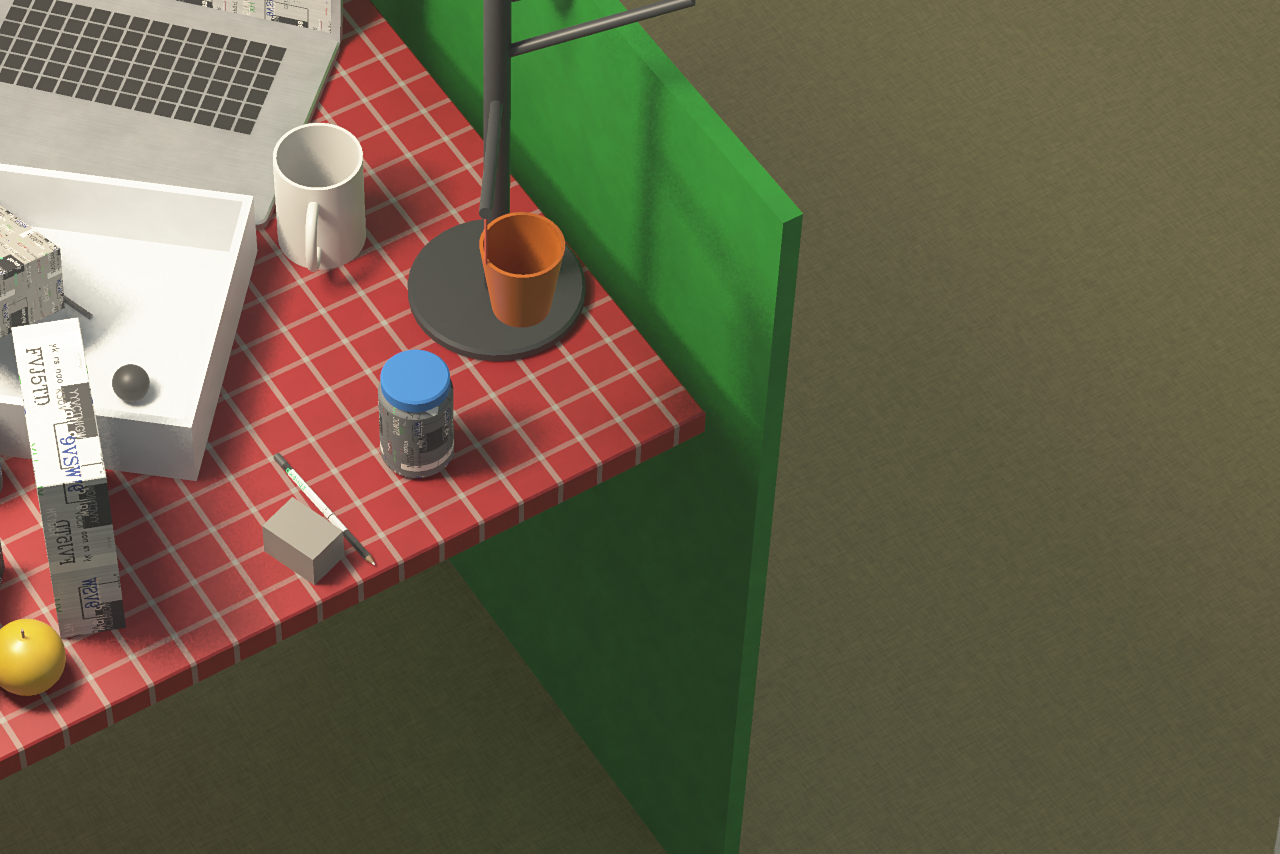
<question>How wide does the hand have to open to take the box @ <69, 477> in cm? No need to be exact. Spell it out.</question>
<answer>Five centimetres.</answer>
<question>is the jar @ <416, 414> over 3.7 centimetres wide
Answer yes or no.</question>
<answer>Yes.</answer>
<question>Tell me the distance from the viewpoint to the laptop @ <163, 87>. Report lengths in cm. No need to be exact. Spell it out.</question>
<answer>Three hundred fifty-three centimetres.</answer>
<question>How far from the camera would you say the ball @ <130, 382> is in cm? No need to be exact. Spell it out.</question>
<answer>Three hundred twenty-nine centimetres.</answer>
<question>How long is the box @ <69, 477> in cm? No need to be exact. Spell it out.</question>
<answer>Twenty-six centimetres.</answer>
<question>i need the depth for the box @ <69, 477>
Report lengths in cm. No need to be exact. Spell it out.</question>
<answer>Three hundred one centimetres.</answer>
